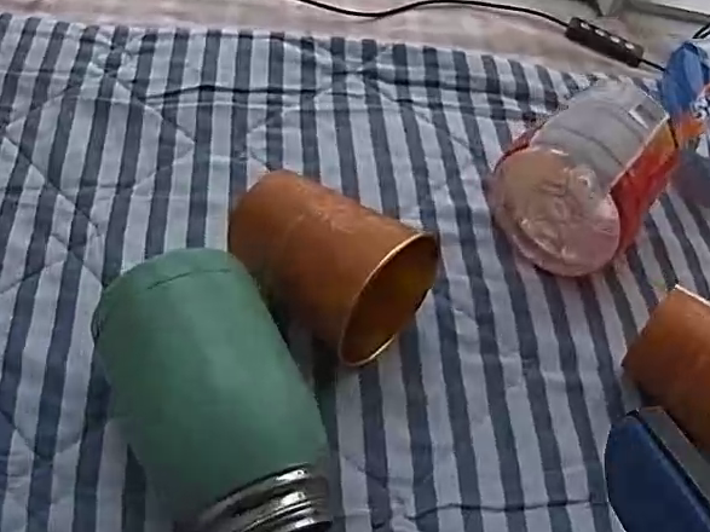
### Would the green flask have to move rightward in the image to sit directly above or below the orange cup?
yes

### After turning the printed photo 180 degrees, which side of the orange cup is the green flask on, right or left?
right

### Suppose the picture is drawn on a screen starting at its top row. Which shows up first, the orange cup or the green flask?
the orange cup

